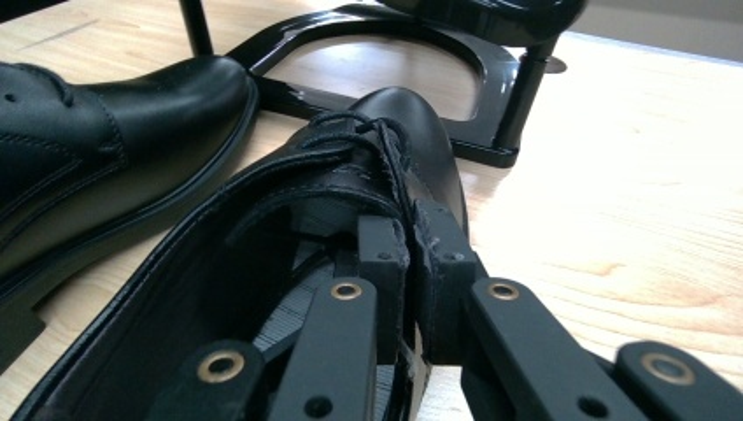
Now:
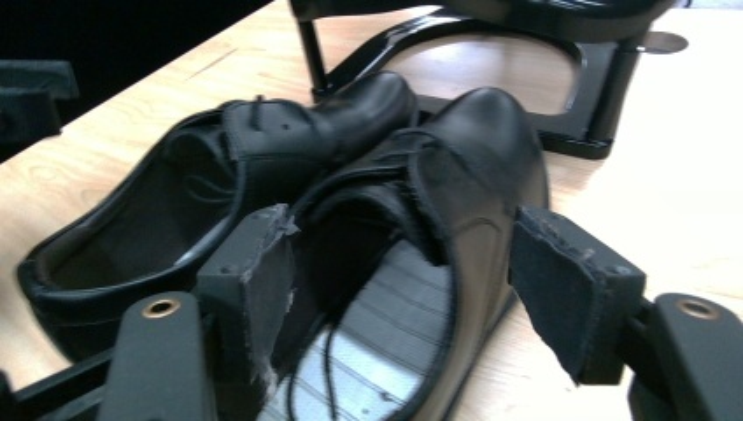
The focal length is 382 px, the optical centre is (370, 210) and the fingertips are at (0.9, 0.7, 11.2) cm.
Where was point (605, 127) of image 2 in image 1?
[512, 135]
